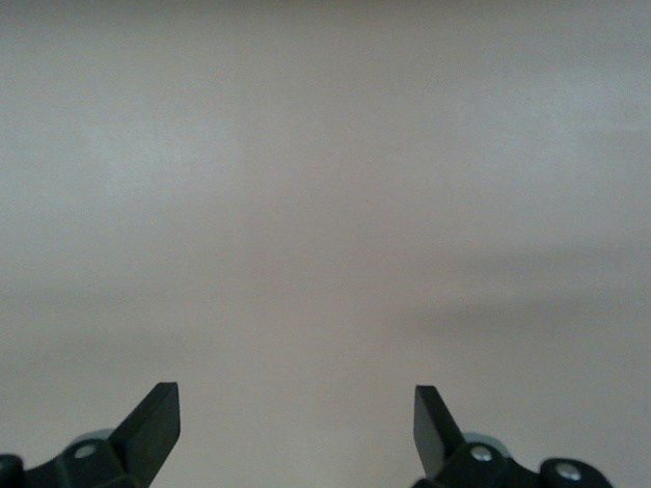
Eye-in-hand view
the surface at (590, 383) depth (from camera): 55 centimetres
the surface at (345, 465) distance to camera: 59 centimetres
the surface at (470, 96) depth: 51 centimetres
Euclidean distance the surface at (573, 354) to the surface at (299, 142): 47 centimetres
distance from camera to the surface at (299, 142): 52 centimetres
lens-to-surface at (573, 354) distance: 55 centimetres
3D dist the surface at (345, 465) to the surface at (538, 38): 63 centimetres
